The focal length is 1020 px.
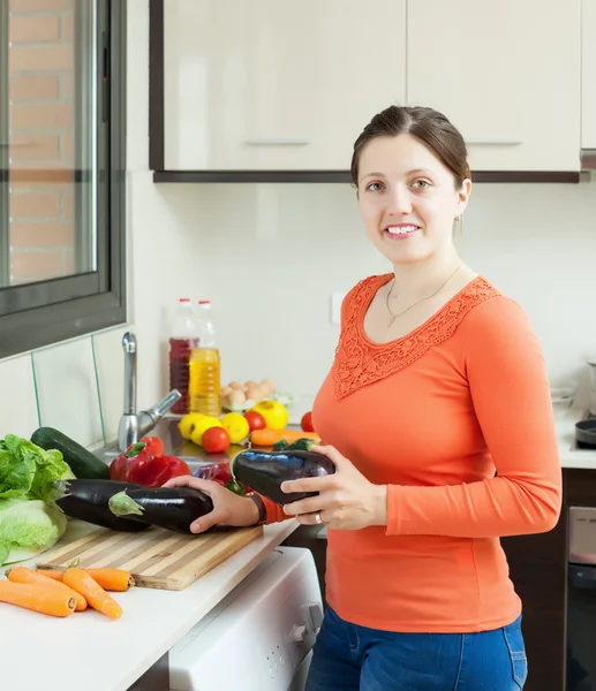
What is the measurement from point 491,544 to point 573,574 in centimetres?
94

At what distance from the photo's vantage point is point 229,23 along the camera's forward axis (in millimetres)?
2611

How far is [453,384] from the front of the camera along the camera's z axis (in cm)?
141

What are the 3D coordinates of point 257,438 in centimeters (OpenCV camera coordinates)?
(-9, 22, 240)

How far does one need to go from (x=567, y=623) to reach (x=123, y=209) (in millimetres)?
1450

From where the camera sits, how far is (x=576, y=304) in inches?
114

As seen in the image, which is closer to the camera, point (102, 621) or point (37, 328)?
point (102, 621)

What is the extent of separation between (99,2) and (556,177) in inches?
47.5

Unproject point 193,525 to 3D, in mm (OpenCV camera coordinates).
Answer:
(-163, 281, 1593)

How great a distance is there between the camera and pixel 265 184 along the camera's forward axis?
3002mm

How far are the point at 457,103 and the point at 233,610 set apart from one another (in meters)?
1.50

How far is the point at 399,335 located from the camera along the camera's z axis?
152cm

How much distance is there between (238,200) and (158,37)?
0.55 m

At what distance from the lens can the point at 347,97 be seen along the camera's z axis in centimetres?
258

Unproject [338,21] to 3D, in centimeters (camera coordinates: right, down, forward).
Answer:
(10, -81, 256)

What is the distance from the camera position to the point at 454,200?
1.52m

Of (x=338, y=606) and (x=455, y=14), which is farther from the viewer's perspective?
(x=455, y=14)

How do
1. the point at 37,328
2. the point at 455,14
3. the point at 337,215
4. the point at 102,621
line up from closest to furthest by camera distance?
the point at 102,621 → the point at 37,328 → the point at 455,14 → the point at 337,215

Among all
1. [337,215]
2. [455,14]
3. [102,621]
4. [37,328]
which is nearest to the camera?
[102,621]

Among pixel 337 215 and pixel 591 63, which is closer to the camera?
pixel 591 63

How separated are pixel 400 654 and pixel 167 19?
183 cm

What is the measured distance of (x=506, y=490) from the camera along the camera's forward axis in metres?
1.34

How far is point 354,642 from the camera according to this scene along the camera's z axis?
58.9 inches
